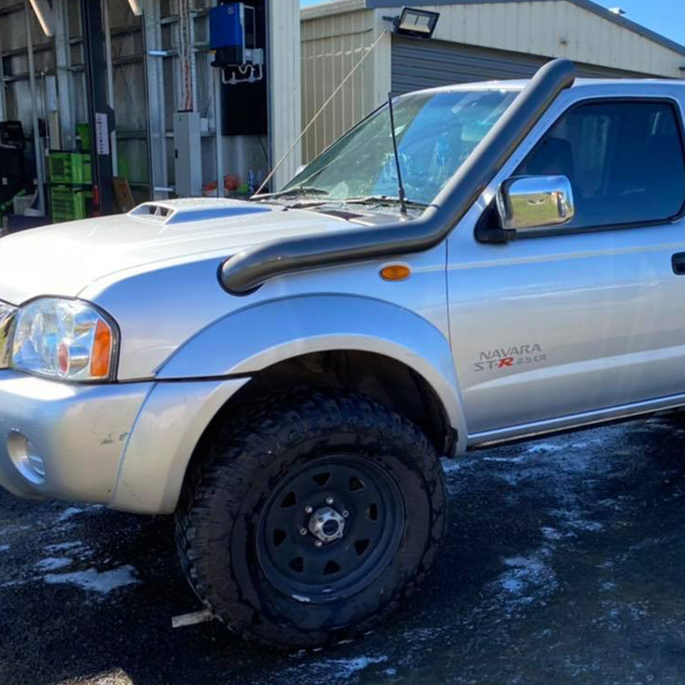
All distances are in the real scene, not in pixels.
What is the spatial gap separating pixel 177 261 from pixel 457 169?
1.23 metres

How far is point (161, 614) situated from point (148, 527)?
811 mm

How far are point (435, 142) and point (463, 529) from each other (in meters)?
1.76

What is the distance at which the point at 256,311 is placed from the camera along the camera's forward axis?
2.80m

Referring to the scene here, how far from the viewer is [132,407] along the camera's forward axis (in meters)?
2.65

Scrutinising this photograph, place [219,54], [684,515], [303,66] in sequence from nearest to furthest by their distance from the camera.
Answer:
1. [684,515]
2. [219,54]
3. [303,66]

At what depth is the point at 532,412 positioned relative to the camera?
3516mm

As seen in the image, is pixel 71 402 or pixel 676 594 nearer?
pixel 71 402

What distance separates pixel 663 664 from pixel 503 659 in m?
0.53

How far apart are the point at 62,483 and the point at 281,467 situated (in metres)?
0.69

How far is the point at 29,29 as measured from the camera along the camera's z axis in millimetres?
14835

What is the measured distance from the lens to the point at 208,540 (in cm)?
278

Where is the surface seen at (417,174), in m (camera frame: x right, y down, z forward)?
(0.31, -0.70, 3.63)

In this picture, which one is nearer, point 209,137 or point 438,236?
point 438,236

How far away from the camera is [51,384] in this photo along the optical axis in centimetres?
269

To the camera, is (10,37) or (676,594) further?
(10,37)

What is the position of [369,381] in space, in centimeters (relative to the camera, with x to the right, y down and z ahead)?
(10, 15, 341)

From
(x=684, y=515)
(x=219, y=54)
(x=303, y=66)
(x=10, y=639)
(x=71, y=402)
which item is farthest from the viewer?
(x=303, y=66)

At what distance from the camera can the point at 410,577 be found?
3.16 meters

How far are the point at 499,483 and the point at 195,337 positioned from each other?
2.45m

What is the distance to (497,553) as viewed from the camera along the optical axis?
12.4 ft

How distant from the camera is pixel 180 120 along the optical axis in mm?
11440

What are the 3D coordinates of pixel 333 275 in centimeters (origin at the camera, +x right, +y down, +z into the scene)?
(-3, -23, 294)
